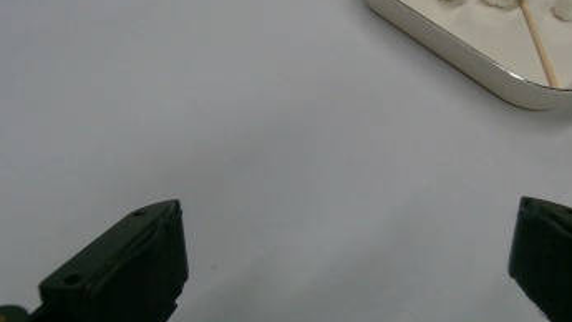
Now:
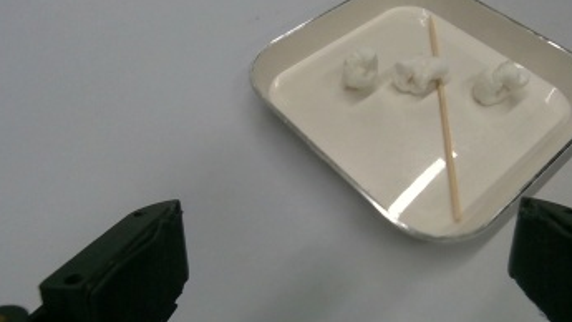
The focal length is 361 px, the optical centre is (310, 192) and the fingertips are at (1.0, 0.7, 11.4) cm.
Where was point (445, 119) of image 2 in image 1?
[531, 25]
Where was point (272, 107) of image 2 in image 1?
out of view
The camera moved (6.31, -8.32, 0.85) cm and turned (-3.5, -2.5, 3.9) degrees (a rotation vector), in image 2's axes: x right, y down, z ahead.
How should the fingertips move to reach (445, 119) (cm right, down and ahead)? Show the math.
Match in image 1: (531, 25)
Lens distortion: small
Corrected for the turn = (531, 25) rotated by (3.5, 2.5, -3.9) degrees = (548, -24)
Parallax in y = -24 - 119 = -143 px
Pixels from centre = -24 - 192 = -216 px
Depth = (focal length × move down - pixels from centre × move ahead) / parallax = (361 × (-8.32) - (-216) × 0.85) / (-143) = (-3003.52 - (-183.6)) / (-143) = -2819.92 / (-143) = 19.7 cm
Right of the camera = (x - centre x) × depth / focal length = (445 - 310) × 19.7 / 361 = 7.4 cm
Down from the camera = (y - centre y) × depth / focal length = (119 - 192) × 19.7 / 361 = -4.0 cm
From the fingertips = (right, down, depth) - fingertips = (7.4, -4.0, 19.7) - (1.0, 0.7, 11.4) = (6.4, -4.7, 8.3) cm
Is that point where the fingertips would close? no
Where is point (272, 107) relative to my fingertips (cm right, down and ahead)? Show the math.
Match in image 1: out of view, so can't triangulate
Depth ≈ 18.2 cm
Right of the camera = (x - centre x) × depth / focal length = (272 - 310) × 18.2 / 361 = -1.9 cm
Down from the camera = (y - centre y) × depth / focal length = (107 - 192) × 18.2 / 361 = -4.3 cm
From the fingertips = (right, down, depth) - fingertips = (-1.9, -4.3, 18.2) - (1.0, 0.7, 11.4) = (-2.9, -5.0, 6.8) cm
Is that point where the fingertips would close? no
